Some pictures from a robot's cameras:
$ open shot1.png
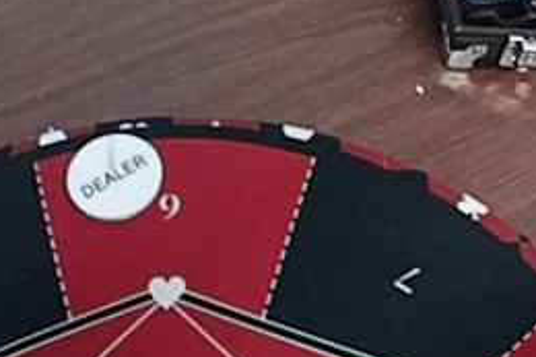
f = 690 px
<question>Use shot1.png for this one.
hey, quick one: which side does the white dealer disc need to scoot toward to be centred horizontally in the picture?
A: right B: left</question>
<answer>A</answer>
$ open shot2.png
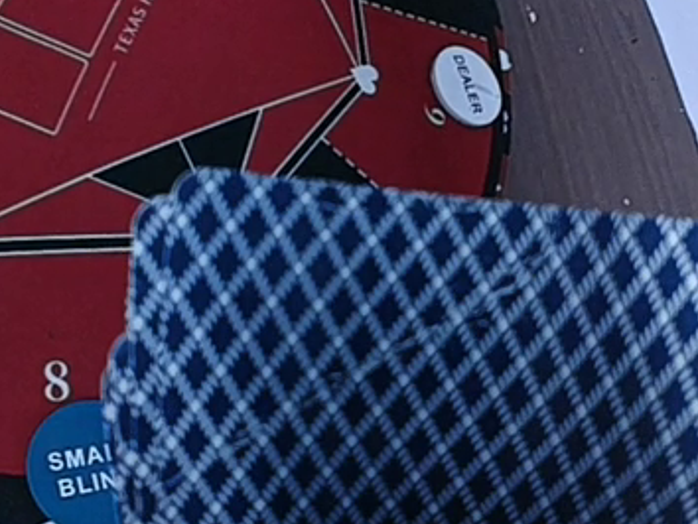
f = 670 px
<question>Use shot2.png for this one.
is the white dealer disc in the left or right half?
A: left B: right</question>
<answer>B</answer>
